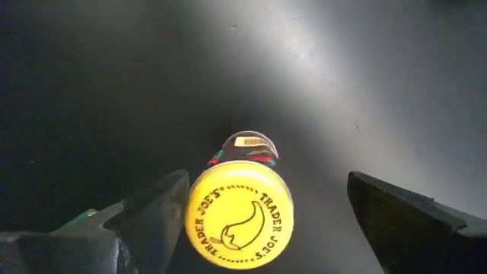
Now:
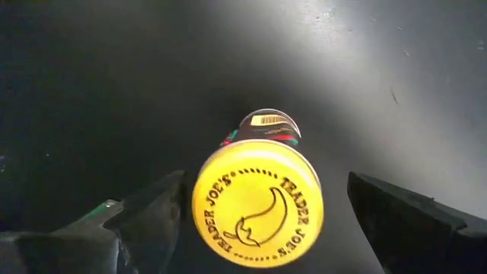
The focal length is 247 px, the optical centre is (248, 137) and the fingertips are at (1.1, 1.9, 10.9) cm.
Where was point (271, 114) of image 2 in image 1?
[252, 136]
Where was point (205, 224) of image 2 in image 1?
[195, 231]
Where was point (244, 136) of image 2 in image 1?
[230, 156]
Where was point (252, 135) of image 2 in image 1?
[236, 154]
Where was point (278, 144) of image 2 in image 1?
[259, 165]
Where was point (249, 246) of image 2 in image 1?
[232, 250]
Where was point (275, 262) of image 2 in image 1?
[253, 264]
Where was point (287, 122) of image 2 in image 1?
[266, 145]
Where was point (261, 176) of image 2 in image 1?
[244, 191]
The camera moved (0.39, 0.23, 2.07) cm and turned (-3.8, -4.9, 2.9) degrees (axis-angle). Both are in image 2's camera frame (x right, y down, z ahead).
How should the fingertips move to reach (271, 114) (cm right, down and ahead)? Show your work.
Match in image 1: (252, 136)
Lens distortion: small
Corrected for the turn = (252, 136) rotated by (3.8, 4.9, -2.9) degrees = (273, 119)
Parallax in y = 119 - 114 = 5 px, too small to triangulate
Depth by eye ≈ 17.5 cm
Right of the camera = (x - centre x) * depth / focal length = (271 - 248) * 17.5 / 247 = 1.6 cm
Down from the camera = (y - centre y) * depth / focal length = (114 - 137) * 17.5 / 247 = -1.6 cm
From the fingertips = (right, down, depth) - fingertips = (1.6, -1.6, 17.5) - (1.1, 1.9, 10.9) = (0.5, -3.5, 6.6) cm
Between the fingers? no
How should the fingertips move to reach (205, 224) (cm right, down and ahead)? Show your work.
Match in image 1: (195, 231)
Lens distortion: small
Corrected for the turn = (195, 231) rotated by (3.8, 4.9, -2.9) degrees = (222, 213)
Parallax in x = 222 - 205 = 17 px
Pixels from centre = 222 - 248 = -26 px
Depth = (focal length * move right - pixels from centre * move ahead) / parallax = (247 * 0.39 - (-26) * 2.07) / 17 = (96.33 - (-53.82)) / 17 = 150.15 / 17 = 8.8 cm
Right of the camera = (x - centre x) * depth / focal length = (205 - 248) * 8.8 / 247 = -1.5 cm
Down from the camera = (y - centre y) * depth / focal length = (224 - 137) * 8.8 / 247 = 3.1 cm
From the fingertips = (right, down, depth) - fingertips = (-1.5, 3.1, 8.8) - (1.1, 1.9, 10.9) = (-2.6, 1.2, -2.1) cm
Between the fingers? maybe
